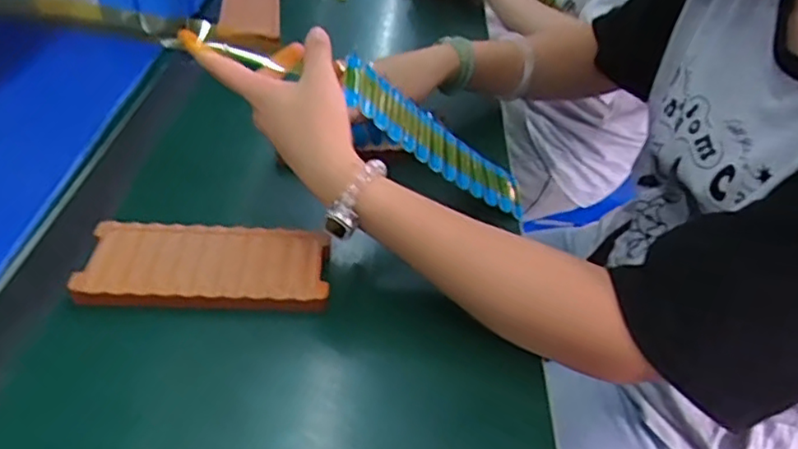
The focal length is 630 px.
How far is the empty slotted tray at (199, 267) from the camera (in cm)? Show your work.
Edges: (68, 278), (329, 286)
True span: about 19.1 cm
Apparent span = sqrt((329 - 68)^2 + (286 - 278)^2) = 261 px
Distance = focal length * true span / apparent span = 630 * 19.1 / 261 = 46.1 cm
